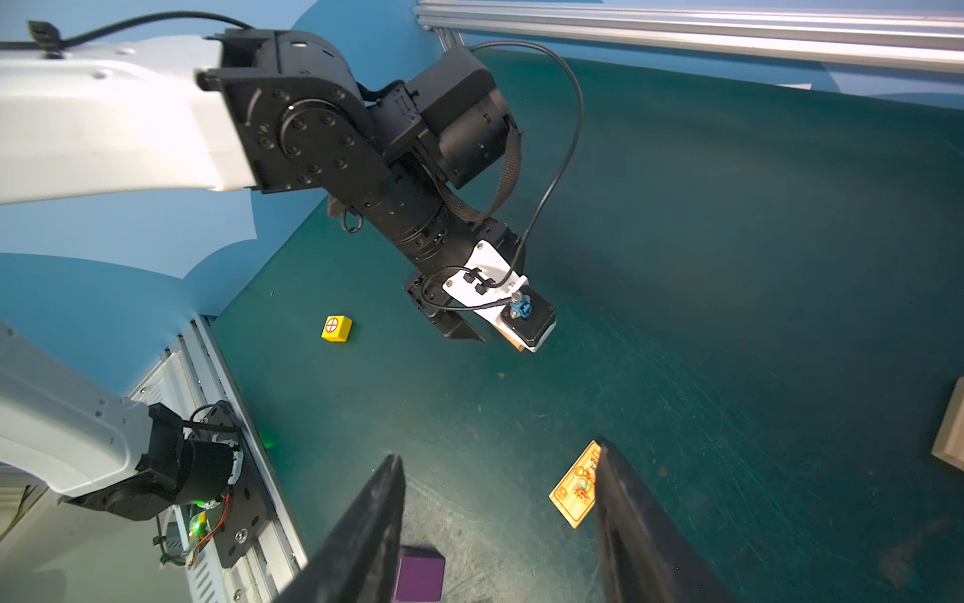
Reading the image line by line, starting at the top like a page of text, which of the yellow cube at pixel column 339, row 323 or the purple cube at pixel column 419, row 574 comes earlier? the yellow cube
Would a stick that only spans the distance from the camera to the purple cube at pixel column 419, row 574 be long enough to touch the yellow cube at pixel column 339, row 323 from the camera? no
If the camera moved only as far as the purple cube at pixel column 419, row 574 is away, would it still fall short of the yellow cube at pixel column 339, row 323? yes
